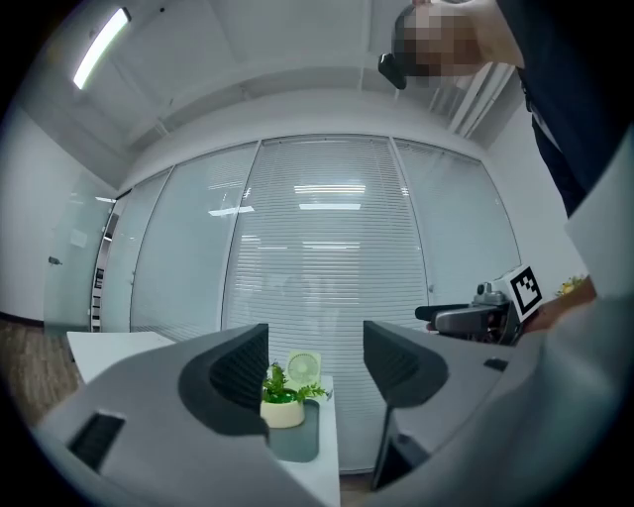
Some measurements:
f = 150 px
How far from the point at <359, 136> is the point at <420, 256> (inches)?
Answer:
Roughly 38.2 inches in a straight line.
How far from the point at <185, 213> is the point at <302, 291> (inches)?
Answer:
Roughly 41.4 inches in a straight line.
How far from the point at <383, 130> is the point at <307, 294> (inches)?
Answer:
Roughly 53.4 inches in a straight line.
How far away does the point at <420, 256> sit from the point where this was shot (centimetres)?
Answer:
The depth is 66.1 centimetres.
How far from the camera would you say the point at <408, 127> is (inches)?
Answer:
37.3 inches or so.
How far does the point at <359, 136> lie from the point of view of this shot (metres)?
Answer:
Depth: 0.927 metres.
